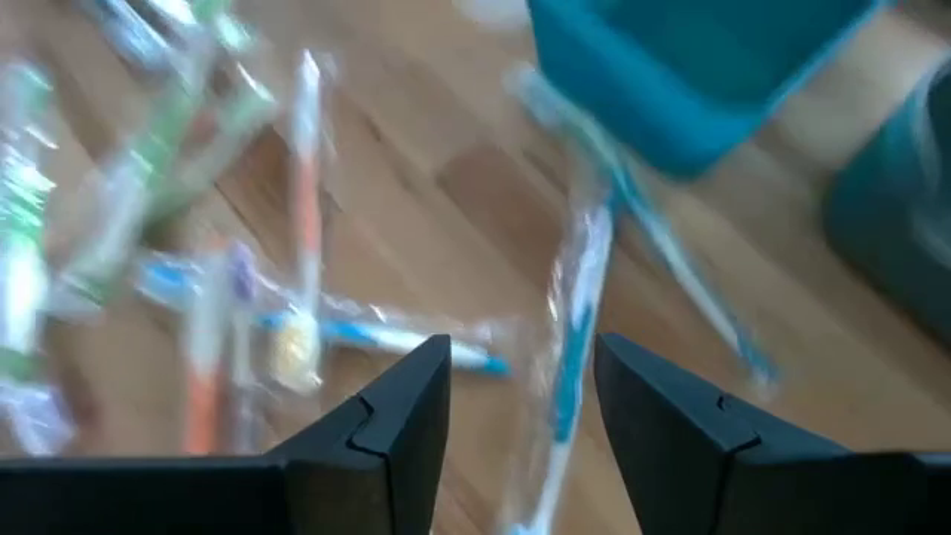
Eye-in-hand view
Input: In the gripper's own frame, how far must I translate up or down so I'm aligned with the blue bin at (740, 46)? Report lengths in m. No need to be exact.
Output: It's 0.08 m up.
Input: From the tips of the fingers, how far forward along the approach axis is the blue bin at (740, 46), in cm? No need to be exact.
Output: It's 19 cm.
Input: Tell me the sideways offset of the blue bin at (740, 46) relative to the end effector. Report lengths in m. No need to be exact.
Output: Close to 0.13 m to the right.
